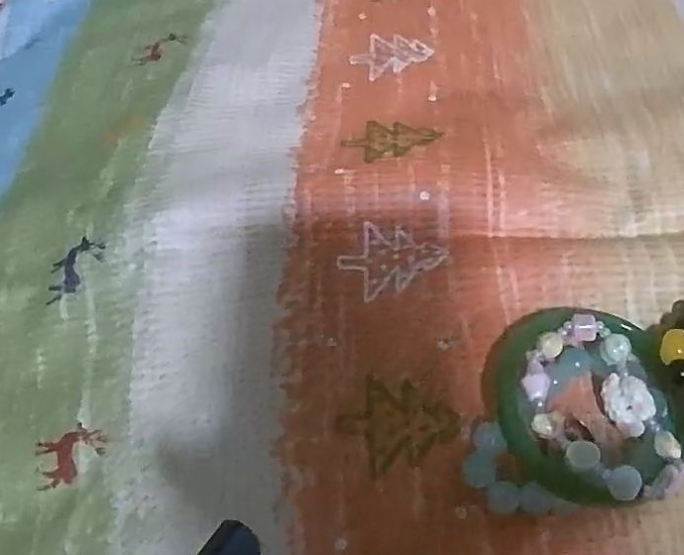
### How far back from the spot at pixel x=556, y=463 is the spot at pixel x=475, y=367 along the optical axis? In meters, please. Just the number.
0.037

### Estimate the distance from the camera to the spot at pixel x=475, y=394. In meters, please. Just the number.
0.201

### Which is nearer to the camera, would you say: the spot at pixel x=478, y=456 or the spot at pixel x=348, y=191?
spot at pixel x=478, y=456

